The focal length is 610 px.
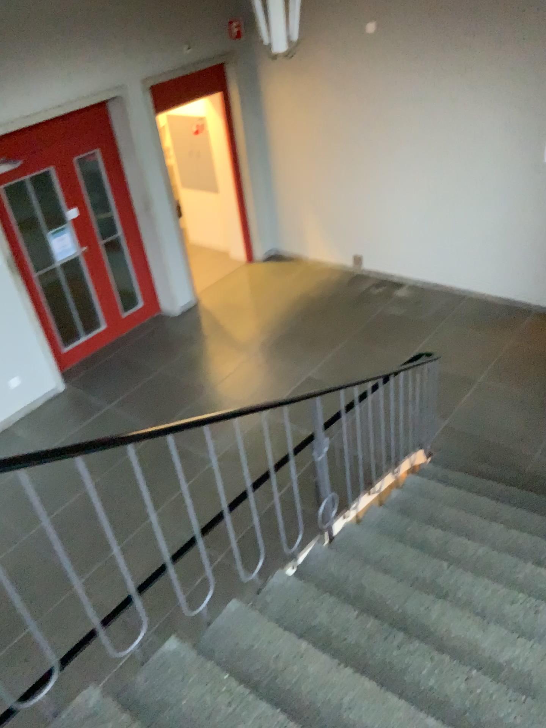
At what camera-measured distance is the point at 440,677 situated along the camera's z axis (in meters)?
2.16

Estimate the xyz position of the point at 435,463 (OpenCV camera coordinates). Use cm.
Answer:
(118, 78, 440)

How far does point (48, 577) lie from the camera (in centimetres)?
388

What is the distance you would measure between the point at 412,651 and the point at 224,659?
0.70m

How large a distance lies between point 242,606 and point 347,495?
5.71 ft

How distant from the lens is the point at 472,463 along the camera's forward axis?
4434 mm

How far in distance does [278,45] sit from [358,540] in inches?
129

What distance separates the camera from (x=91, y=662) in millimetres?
2881

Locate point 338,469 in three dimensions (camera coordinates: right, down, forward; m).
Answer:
(0.47, 0.80, 4.32)

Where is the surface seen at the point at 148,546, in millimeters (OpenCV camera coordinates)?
(-849, 1301, 4180)

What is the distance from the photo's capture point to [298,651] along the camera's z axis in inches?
83.7

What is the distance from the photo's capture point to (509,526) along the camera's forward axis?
348 centimetres

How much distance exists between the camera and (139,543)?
416cm

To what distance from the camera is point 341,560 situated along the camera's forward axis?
2.90 m

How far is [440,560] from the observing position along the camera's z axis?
3.02 meters

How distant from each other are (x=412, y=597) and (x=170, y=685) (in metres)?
1.19
